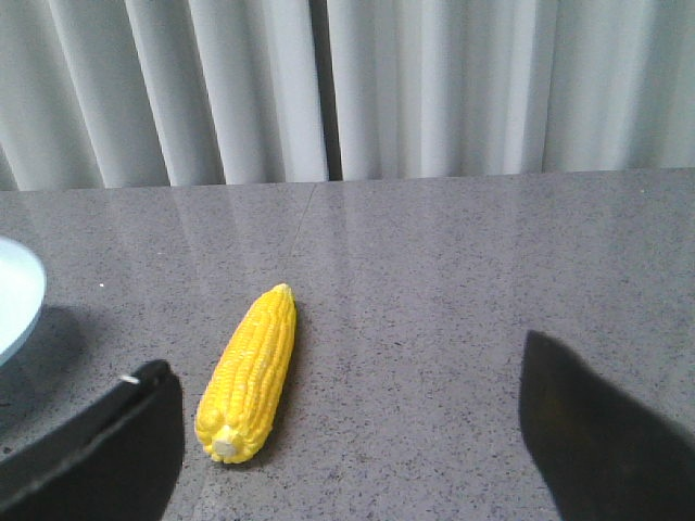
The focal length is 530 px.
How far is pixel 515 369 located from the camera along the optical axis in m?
0.413

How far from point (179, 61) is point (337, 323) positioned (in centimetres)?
46.4

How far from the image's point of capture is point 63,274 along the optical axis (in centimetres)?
59.9

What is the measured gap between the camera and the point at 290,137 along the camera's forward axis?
76.5 centimetres

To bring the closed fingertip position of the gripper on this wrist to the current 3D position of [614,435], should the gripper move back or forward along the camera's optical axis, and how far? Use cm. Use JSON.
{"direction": "back", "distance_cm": 3.5}

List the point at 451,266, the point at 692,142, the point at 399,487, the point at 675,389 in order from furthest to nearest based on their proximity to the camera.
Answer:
the point at 692,142 → the point at 451,266 → the point at 675,389 → the point at 399,487

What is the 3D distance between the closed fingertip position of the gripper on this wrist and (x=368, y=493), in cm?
24.6

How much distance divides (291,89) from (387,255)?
0.291m

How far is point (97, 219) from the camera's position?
2.360 ft

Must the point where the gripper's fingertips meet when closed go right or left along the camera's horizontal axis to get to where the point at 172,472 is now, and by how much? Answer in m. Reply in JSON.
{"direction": "left", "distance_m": 0.038}

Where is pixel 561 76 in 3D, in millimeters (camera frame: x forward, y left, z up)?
(698, -282, 222)

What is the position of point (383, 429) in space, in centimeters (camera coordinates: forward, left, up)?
(37.3, -2.8, -12.6)

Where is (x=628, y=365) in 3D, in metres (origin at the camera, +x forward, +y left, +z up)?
(0.409, -0.215, -0.089)

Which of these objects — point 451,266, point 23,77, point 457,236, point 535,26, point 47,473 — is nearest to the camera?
point 47,473

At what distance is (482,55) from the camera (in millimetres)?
694

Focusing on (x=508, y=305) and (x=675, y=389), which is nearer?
(x=675, y=389)

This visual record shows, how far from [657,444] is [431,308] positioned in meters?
0.415

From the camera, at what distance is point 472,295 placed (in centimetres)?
50.2

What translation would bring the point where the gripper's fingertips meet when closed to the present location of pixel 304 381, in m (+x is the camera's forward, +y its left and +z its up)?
(0.303, 0.034, -0.073)

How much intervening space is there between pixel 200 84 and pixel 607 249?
1.855 feet

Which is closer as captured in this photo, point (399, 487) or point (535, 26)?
point (399, 487)

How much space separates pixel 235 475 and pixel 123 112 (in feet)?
1.958

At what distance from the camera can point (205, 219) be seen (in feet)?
2.274

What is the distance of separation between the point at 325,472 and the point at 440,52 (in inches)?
21.03

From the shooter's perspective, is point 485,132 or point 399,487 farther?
point 485,132

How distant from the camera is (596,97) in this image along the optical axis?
2.295 ft

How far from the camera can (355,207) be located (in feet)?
2.266
